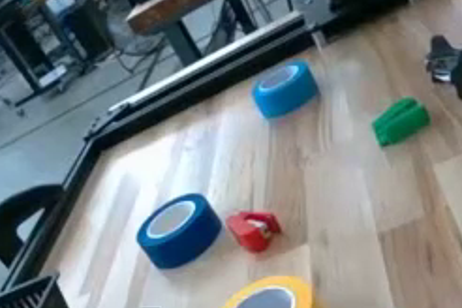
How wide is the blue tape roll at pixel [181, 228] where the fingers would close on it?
Approximately 5.8 cm.

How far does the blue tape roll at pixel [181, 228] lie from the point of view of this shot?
Approximately 44.8 cm.

